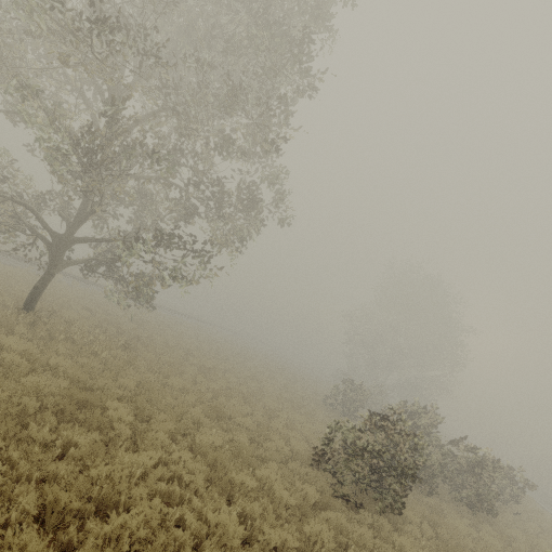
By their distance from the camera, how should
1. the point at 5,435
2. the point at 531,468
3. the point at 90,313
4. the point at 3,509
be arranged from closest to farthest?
1. the point at 3,509
2. the point at 5,435
3. the point at 90,313
4. the point at 531,468

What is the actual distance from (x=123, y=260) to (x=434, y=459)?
14349mm

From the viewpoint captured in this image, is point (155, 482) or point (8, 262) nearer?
point (155, 482)

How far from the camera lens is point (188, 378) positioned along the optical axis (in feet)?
47.3

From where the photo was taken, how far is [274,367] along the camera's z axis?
3391 cm

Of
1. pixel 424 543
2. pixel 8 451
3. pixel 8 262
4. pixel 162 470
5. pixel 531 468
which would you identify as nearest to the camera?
pixel 8 451

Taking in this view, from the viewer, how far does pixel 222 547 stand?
544cm

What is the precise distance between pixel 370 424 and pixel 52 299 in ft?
58.7

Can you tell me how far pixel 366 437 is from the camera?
398 inches

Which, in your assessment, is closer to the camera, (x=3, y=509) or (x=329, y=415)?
(x=3, y=509)

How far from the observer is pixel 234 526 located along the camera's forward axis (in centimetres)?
544

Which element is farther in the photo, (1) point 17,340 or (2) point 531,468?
(2) point 531,468

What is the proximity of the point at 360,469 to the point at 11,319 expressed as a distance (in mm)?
11997

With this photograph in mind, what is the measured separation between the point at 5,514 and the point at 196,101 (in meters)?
11.9

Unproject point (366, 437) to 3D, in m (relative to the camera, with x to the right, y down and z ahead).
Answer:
(2.62, 4.80, 10.11)

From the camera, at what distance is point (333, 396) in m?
23.9

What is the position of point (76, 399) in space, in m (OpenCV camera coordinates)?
(-4.74, 2.96, 7.64)

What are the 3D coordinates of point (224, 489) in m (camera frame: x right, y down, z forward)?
(-1.12, 4.61, 7.06)

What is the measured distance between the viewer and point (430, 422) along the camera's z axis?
16262 mm

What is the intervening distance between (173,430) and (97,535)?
387 centimetres
